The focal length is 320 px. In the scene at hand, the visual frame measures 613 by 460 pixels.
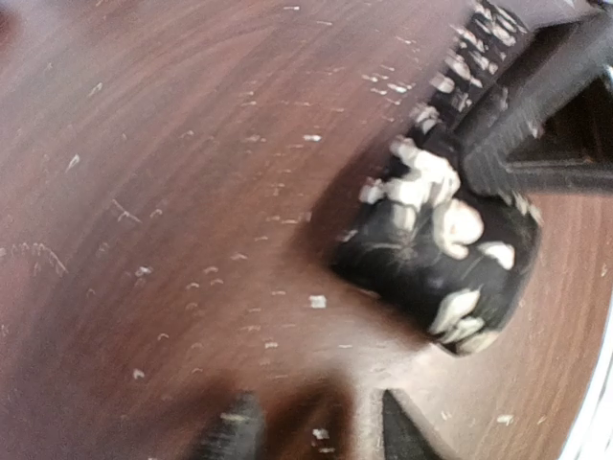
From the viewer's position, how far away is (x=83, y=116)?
129mm

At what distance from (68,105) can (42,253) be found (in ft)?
0.274

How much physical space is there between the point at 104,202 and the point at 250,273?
0.237 feet

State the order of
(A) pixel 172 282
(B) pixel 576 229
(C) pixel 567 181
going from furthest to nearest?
(B) pixel 576 229 > (A) pixel 172 282 > (C) pixel 567 181

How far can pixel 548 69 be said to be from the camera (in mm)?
76

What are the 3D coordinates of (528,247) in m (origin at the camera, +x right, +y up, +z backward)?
(0.069, -0.003, -0.089)

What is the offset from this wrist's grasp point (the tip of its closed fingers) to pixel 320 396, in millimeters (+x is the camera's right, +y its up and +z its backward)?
(1, -5, -15)

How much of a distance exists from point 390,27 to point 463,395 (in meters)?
0.216

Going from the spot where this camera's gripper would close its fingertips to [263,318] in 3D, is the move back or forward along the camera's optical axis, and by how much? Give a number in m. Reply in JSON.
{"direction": "forward", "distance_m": 0.021}

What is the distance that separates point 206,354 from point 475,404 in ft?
0.368

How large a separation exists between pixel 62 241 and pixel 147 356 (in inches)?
2.52

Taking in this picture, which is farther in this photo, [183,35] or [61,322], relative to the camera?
[183,35]

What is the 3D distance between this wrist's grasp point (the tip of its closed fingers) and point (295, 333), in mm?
29

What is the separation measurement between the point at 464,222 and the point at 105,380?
0.452ft

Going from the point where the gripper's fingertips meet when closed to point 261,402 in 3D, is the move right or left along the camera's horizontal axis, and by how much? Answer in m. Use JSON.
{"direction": "left", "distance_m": 0.021}

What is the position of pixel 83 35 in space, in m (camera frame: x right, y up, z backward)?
(-0.155, 0.136, -0.147)

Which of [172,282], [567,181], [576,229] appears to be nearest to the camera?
[567,181]

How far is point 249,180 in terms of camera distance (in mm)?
130

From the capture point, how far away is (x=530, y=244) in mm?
90

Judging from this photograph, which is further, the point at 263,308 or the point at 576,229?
the point at 576,229

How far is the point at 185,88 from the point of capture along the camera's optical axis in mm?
141

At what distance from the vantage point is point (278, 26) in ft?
0.538

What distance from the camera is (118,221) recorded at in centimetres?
11.7

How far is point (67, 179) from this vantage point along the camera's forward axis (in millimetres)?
118

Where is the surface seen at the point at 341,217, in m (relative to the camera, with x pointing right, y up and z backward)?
(0.011, 0.009, -0.131)

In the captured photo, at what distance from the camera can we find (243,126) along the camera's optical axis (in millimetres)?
138
